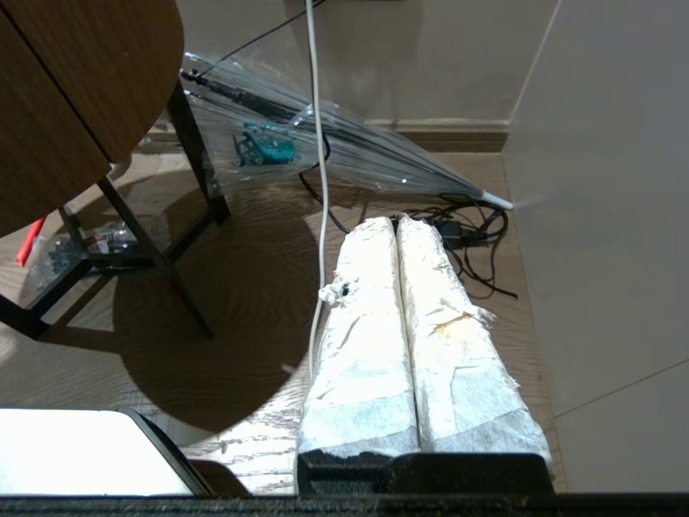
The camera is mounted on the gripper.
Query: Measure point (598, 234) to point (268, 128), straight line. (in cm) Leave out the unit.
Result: 52.2
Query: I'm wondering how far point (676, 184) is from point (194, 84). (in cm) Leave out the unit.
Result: 66.5
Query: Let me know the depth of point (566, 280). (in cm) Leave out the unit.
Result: 58.5
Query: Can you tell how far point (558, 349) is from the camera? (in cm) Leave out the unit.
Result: 60.5
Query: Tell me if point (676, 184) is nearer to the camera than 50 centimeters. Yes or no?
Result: Yes.
